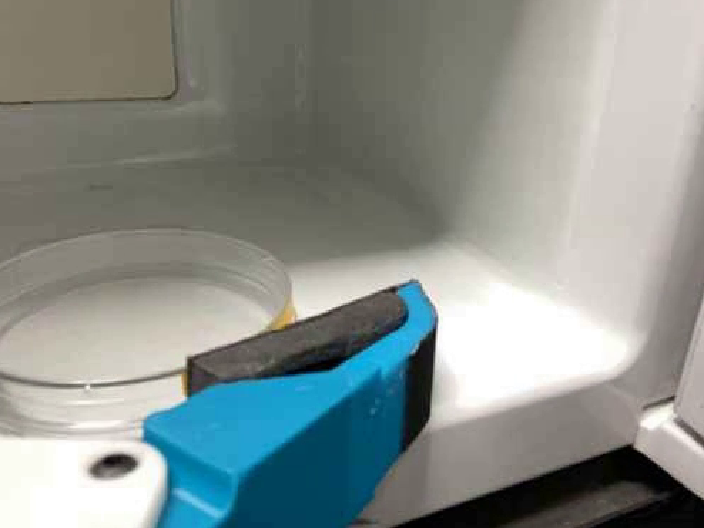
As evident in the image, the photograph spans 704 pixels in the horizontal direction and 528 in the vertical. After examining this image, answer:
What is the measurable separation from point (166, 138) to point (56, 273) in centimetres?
17.1

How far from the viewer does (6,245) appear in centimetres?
27.0

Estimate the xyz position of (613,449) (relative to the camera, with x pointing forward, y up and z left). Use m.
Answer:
(0.219, -0.060, -0.085)

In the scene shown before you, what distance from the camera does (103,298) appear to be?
0.725ft

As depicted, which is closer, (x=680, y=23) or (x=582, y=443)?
(x=680, y=23)

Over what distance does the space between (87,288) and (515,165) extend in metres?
0.16

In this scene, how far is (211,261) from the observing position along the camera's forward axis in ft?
0.77

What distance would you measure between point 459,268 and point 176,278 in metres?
0.11

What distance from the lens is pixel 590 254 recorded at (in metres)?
0.21

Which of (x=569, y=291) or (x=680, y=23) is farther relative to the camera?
(x=569, y=291)

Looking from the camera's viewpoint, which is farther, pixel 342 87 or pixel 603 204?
pixel 342 87

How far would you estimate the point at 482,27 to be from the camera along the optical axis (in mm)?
245

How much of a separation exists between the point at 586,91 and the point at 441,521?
0.14 metres

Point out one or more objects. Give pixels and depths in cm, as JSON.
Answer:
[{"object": "incubator", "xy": [500, 110], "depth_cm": 24.4}, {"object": "petri dish", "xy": [117, 325], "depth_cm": 20.8}]

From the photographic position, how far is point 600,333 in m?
0.21

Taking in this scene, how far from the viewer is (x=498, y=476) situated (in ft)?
0.65

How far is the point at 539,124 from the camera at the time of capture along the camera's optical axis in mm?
224

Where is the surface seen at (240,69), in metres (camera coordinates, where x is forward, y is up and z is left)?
(0.378, 0.117, 0.067)
